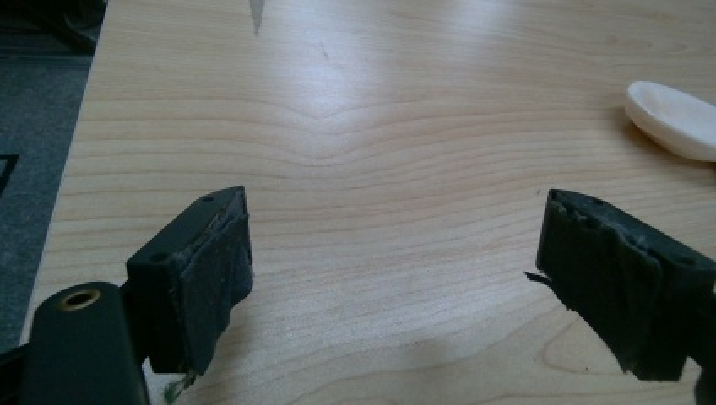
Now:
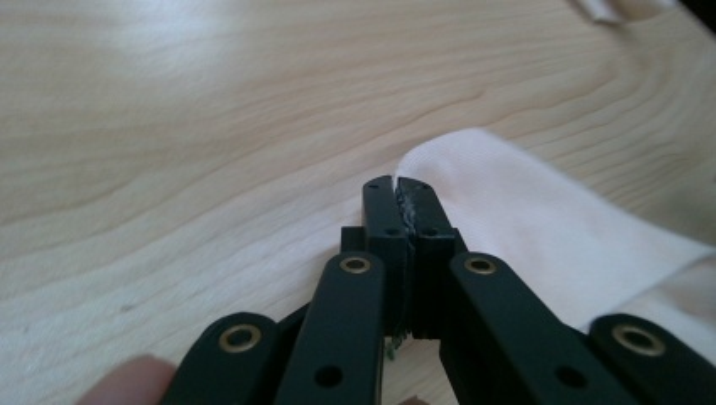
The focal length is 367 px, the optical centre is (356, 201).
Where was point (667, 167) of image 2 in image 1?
out of view
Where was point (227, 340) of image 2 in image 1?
on the gripper
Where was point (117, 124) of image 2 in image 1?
[618, 89]
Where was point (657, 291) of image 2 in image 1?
out of view
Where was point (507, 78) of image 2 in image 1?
out of view
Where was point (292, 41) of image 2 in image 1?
[661, 72]
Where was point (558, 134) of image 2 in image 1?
out of view
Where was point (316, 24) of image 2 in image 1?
[667, 67]
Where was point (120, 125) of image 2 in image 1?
[619, 90]
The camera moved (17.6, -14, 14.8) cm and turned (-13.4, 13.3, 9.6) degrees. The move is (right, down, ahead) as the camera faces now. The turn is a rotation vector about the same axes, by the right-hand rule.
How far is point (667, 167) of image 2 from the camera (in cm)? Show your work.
Same point in image 1: out of view, so can't triangulate
Estimated depth ≈ 20.6 cm
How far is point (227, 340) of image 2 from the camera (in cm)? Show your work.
Same point in image 1: it moves with the camera, so can't triangulate
Estimated depth ≈ 5.8 cm
